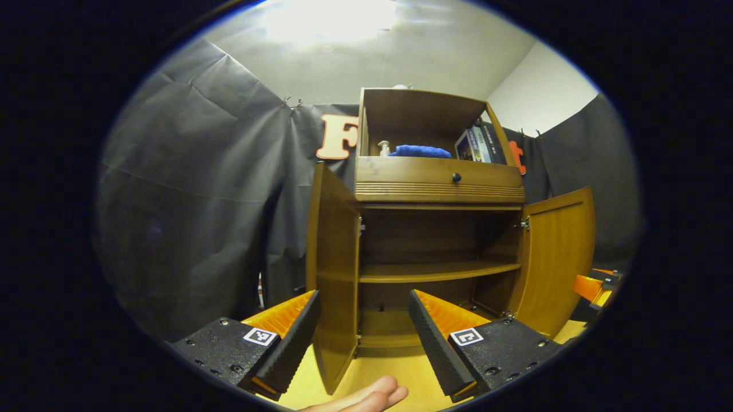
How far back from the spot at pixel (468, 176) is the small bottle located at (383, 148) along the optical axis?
257 mm.
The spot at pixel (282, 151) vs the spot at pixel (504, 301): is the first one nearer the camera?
No.
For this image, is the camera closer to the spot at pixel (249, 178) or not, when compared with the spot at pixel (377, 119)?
Yes.
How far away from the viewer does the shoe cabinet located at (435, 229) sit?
748 mm.
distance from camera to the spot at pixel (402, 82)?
1326 mm.
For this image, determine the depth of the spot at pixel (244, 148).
554 mm.
